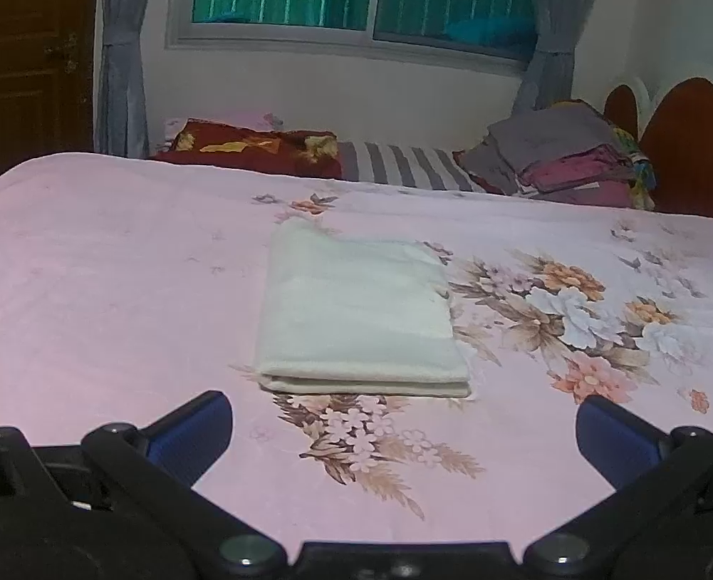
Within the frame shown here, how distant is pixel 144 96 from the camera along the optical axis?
2.02 metres

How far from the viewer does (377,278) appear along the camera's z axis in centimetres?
62.9

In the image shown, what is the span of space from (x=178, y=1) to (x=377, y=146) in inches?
42.87

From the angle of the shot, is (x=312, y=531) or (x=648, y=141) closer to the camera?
(x=312, y=531)

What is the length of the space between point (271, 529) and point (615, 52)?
244.1 cm

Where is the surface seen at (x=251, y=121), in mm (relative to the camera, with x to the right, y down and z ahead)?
(-456, -712, 2162)

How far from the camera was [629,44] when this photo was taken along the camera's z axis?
6.592ft

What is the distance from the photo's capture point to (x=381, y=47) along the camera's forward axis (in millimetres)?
2091

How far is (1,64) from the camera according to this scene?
190.3 centimetres

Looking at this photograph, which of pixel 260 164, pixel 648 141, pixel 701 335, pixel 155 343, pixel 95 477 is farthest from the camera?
pixel 648 141

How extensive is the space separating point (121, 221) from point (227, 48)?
1.64 m

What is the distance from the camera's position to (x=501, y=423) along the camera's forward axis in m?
0.44

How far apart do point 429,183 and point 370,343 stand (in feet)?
4.59

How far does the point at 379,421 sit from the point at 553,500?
6.11 inches

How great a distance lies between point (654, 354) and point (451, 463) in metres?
0.31

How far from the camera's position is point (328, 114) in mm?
2202

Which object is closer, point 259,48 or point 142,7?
point 142,7

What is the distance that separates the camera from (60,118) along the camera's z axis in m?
2.04

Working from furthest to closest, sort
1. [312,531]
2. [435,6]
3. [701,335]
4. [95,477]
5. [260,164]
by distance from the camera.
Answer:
[435,6] > [260,164] > [701,335] > [312,531] > [95,477]

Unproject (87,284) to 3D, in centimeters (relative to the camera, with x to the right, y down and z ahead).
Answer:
(-31.3, -0.4, 55.9)

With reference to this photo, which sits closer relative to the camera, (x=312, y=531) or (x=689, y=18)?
(x=312, y=531)

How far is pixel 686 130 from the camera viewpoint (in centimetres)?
155.8

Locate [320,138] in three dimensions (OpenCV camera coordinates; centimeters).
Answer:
(-12.6, -50.3, 172.6)
